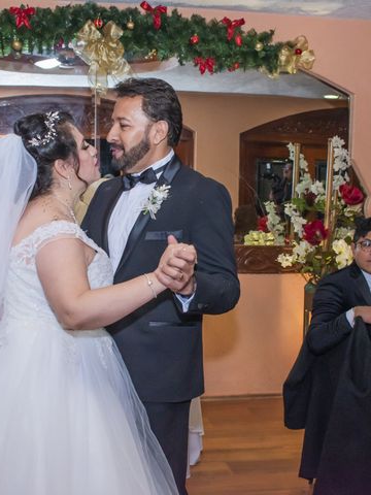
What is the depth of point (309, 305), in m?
4.672
